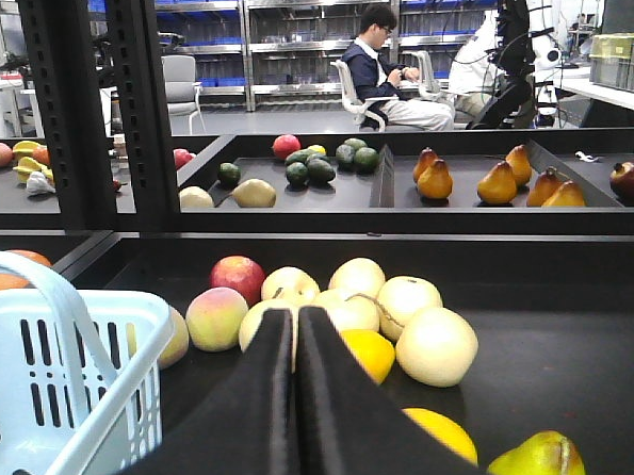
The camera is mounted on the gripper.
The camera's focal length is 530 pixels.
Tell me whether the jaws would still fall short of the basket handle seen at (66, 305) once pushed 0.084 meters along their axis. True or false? True.
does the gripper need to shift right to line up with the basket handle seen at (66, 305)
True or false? False.
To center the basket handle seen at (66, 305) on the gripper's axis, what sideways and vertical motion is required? Left 0.122 meters and down 0.079 meters.
